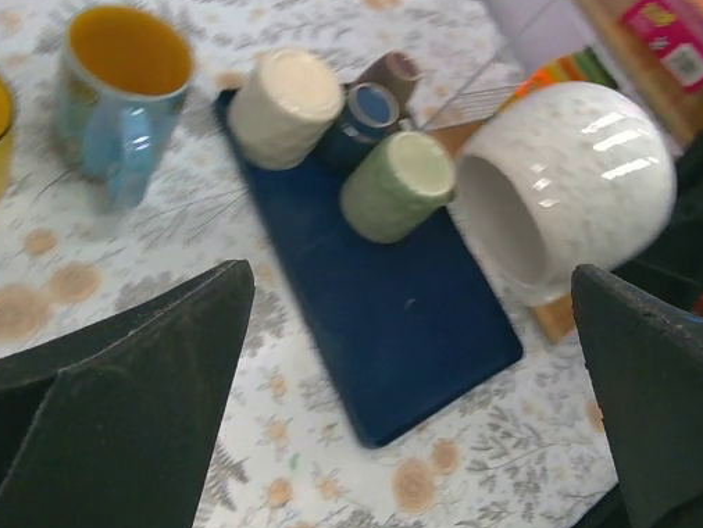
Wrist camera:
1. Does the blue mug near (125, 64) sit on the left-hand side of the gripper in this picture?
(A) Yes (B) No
(A)
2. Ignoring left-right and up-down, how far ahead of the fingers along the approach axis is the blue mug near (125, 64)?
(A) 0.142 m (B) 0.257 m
(B)
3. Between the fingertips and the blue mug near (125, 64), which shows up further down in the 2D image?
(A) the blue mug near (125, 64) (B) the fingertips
(B)
